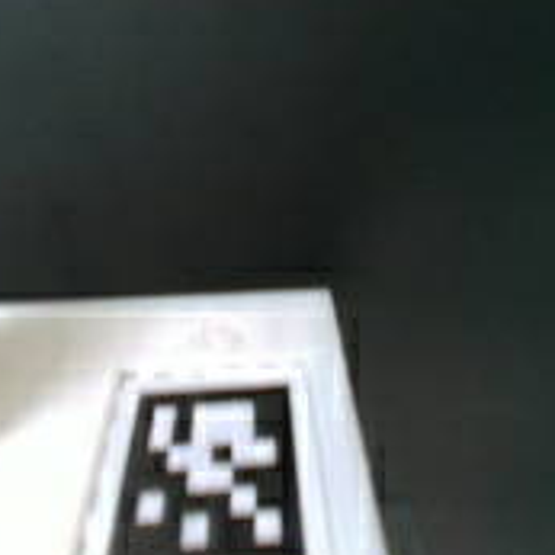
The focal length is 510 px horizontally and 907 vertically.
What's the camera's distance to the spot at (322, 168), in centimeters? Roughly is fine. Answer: 11
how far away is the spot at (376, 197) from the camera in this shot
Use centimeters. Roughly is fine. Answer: 11
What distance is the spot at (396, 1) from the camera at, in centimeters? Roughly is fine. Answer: 10
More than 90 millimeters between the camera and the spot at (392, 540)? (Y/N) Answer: Y
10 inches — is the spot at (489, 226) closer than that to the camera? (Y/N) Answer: Y
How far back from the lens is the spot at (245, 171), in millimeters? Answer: 106
